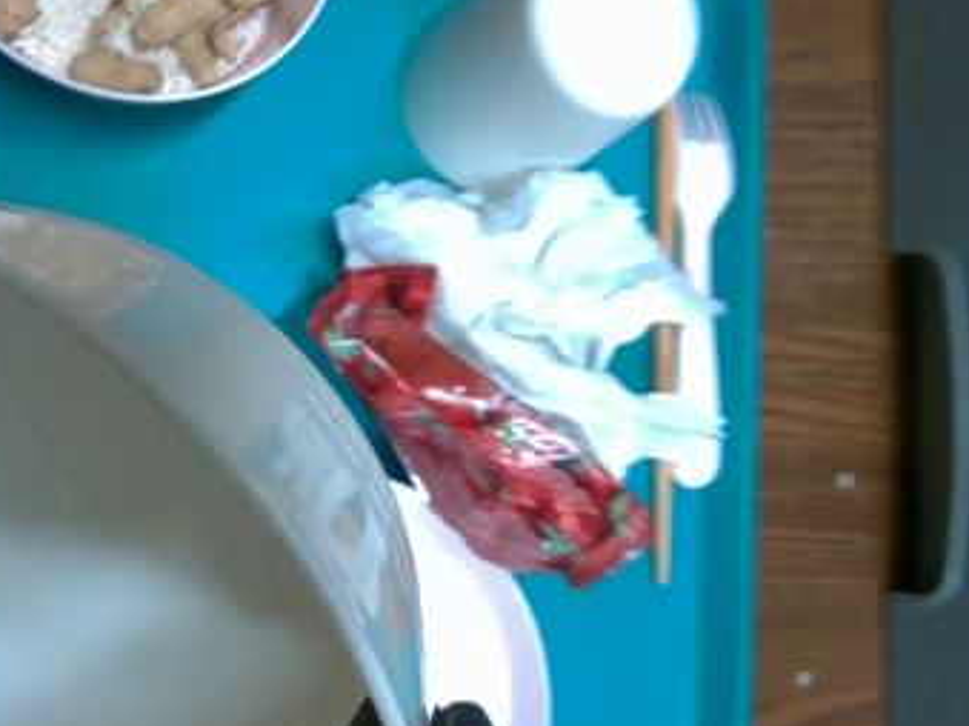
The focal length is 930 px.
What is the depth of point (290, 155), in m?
0.315
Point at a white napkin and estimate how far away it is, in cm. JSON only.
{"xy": [564, 284], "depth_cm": 32.4}
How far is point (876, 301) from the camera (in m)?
0.411
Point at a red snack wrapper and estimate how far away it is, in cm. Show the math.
Pixel: (544, 513)
Edges: (339, 283), (600, 575)
Span in pixels = √((600 − 339)² + (575 − 283)²) = 392 px
Physical span ≈ 12.4 cm
Distance = focal length × physical span / span in pixels = 930 × 12.4 / 392 = 29.4 cm
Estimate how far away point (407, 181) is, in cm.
33.0
